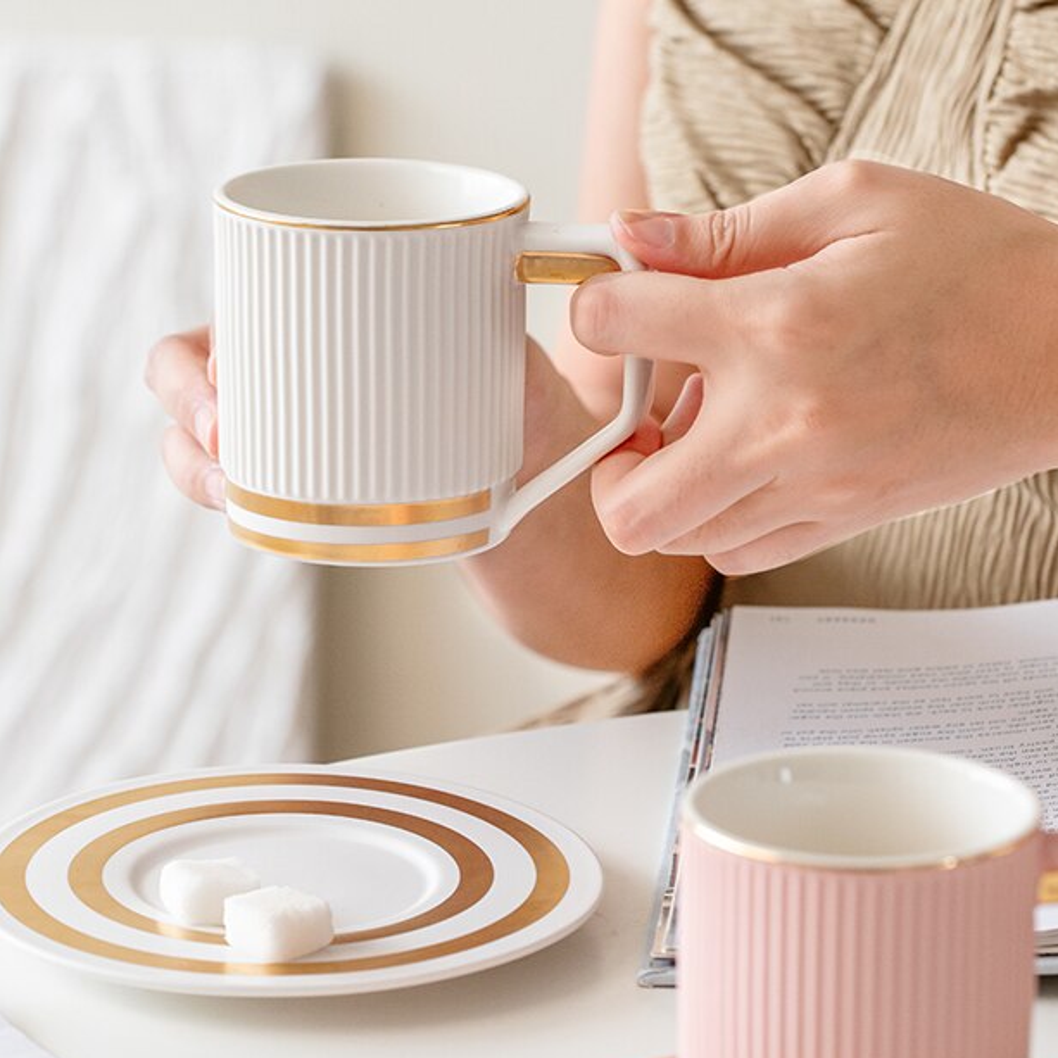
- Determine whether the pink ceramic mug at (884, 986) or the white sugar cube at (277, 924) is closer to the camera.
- The pink ceramic mug
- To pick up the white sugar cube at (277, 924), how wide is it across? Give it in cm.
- 1.9 cm
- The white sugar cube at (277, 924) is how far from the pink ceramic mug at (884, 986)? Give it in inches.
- 8.3 in
